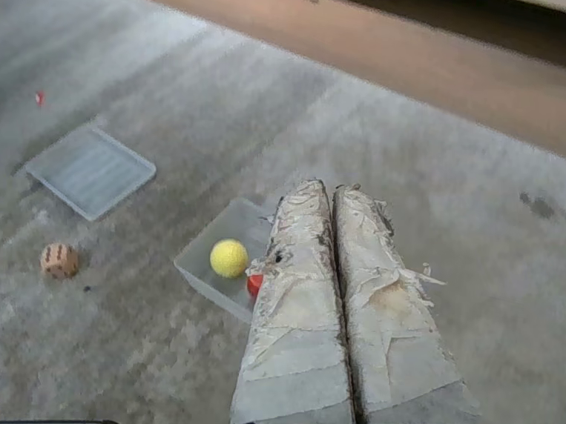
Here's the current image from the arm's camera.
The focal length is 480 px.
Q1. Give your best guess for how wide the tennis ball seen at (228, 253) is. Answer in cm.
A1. 6.7

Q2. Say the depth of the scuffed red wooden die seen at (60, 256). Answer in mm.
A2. 880

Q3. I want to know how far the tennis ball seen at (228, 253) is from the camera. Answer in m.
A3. 0.842

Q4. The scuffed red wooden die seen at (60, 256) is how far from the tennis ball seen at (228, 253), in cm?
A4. 31.9

